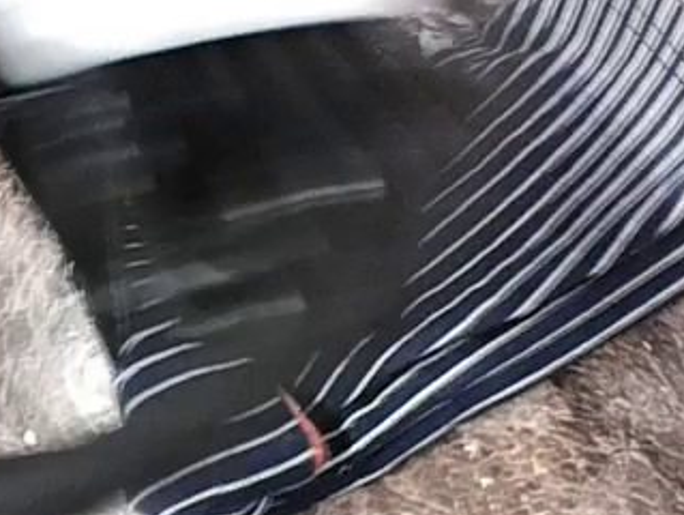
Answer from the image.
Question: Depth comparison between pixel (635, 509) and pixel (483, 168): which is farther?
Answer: pixel (483, 168)

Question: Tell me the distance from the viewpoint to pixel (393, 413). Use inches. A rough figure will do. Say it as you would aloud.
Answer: seven inches

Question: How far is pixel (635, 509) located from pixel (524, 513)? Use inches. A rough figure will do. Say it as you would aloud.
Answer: one inch

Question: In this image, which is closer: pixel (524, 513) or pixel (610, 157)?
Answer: pixel (524, 513)

